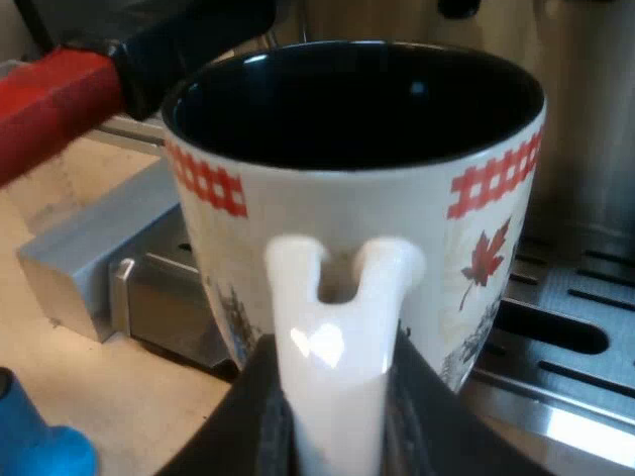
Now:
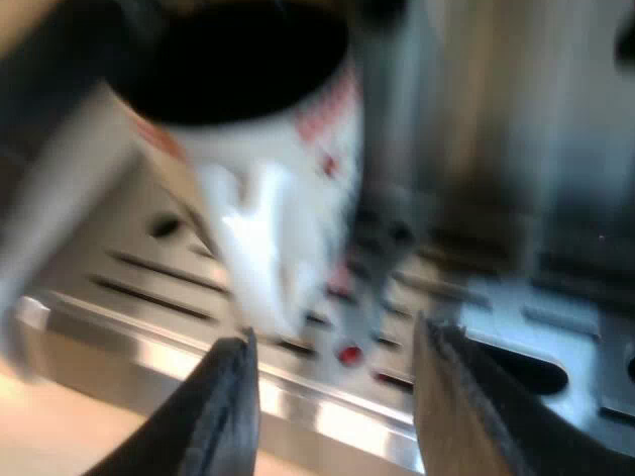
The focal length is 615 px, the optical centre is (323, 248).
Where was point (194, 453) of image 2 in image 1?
on the gripper
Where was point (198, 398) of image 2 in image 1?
on the gripper
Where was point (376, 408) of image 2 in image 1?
hidden
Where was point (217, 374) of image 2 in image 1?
on the gripper
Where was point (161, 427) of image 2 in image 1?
on the gripper
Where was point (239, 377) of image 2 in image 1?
on the gripper
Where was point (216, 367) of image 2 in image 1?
on the gripper
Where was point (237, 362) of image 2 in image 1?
on the gripper
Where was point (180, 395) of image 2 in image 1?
on the gripper
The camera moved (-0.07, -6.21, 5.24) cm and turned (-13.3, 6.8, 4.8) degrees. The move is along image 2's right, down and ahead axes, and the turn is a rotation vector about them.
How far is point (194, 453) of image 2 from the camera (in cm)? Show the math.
Match in image 1: it moves with the camera, so can't triangulate
Depth by eye ≈ 8.2 cm
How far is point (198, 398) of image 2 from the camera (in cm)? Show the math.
Match in image 1: it moves with the camera, so can't triangulate
Depth by eye ≈ 9.4 cm
